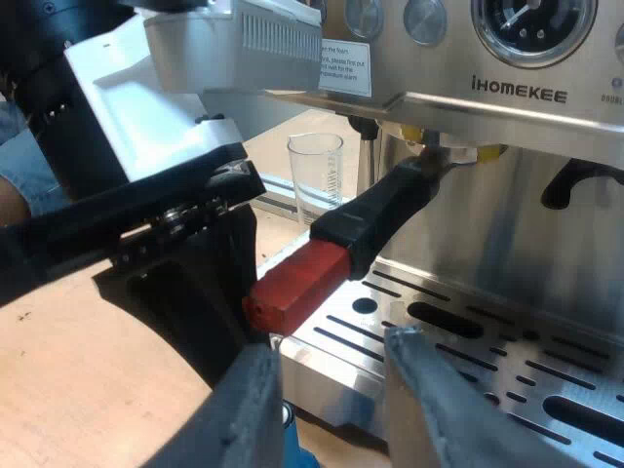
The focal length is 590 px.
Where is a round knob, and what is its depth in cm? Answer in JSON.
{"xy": [369, 28], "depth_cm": 27.1}
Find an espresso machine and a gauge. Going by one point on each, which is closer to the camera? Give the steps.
Espresso machine: pixel (505, 270), depth ≈ 41.8 cm
Gauge: pixel (527, 33), depth ≈ 23.4 cm
Depths: 23.4 < 41.8
Answer: gauge
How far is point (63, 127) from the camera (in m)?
0.214
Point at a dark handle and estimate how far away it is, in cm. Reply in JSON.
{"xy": [361, 226], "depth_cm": 25.8}
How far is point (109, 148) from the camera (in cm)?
21.2
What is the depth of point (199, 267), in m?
0.219
